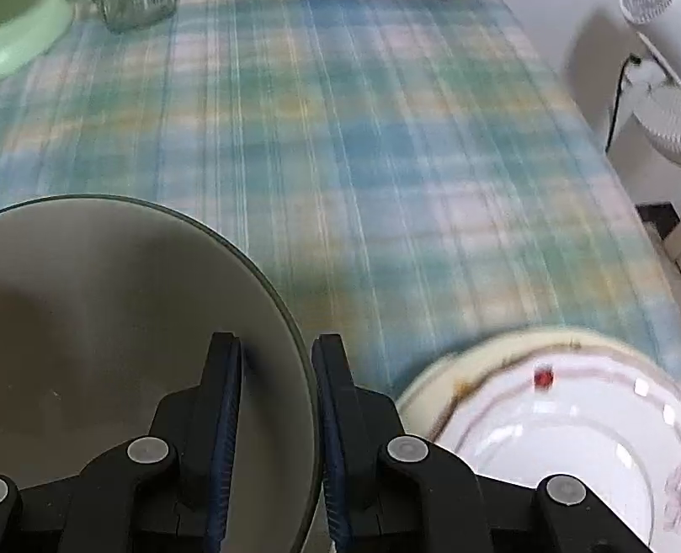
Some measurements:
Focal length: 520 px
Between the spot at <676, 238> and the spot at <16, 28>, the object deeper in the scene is the spot at <676, 238>.
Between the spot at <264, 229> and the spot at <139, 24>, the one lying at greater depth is the spot at <139, 24>.
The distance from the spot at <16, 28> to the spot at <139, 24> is 0.131 m.
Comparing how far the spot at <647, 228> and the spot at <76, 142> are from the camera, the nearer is the spot at <76, 142>.
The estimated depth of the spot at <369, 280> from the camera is 0.313 m.
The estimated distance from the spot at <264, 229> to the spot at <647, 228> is 1.319 m.
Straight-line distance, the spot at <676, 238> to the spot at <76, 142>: 1.407 m.
